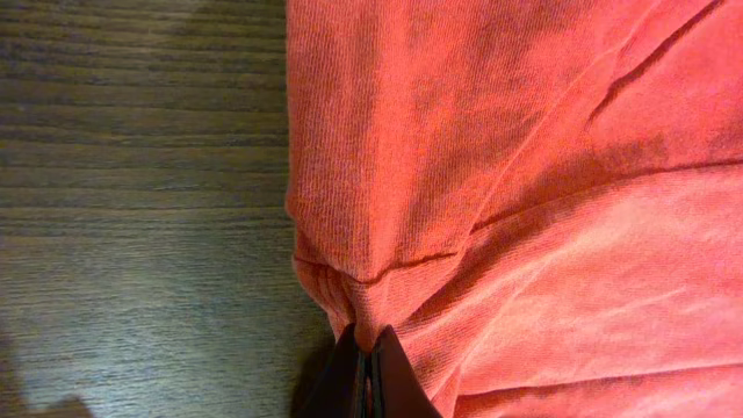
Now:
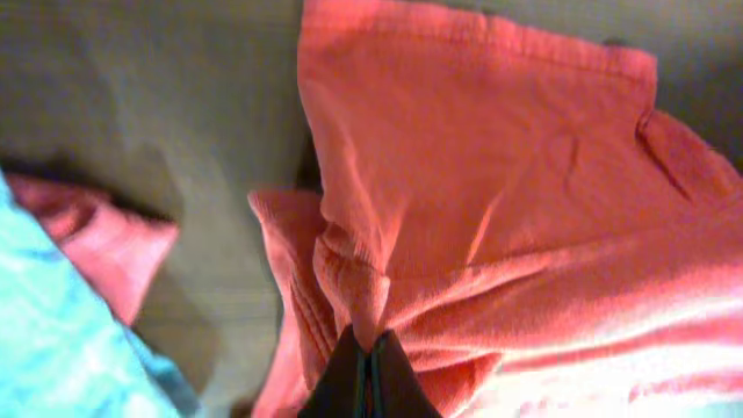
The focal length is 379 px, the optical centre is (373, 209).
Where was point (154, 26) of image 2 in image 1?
[65, 243]
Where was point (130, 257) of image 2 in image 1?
out of view
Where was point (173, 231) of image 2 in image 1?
out of view
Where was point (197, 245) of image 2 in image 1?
out of view
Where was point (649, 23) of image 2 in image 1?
out of view
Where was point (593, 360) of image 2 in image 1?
out of view
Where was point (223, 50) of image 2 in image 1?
[167, 263]
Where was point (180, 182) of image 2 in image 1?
out of view
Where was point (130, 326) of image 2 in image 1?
out of view
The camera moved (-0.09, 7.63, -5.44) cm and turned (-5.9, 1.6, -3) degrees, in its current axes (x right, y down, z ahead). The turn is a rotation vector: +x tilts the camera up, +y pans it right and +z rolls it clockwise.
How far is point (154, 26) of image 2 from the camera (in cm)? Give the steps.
Match in image 1: (65, 243)
Lens distortion: small
Corrected for the turn = (65, 243) rotated by (5.9, -1.6, 3) degrees = (47, 187)
Shift in y = 187 − 26 = 161 px
Pixels from centre = 187 − 209 = -22 px
Depth = (focal length × move down − pixels from centre × move ahead) ÷ shift = (379 × 7.63 − (-22) × (-5.44)) ÷ 161 = (2891.77 − 119.68) ÷ 161 = 2772.09 ÷ 161 = 17.2 cm
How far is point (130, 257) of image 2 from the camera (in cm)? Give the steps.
Match in image 1: out of view, so can't triangulate
Depth by eye ≈ 18.6 cm
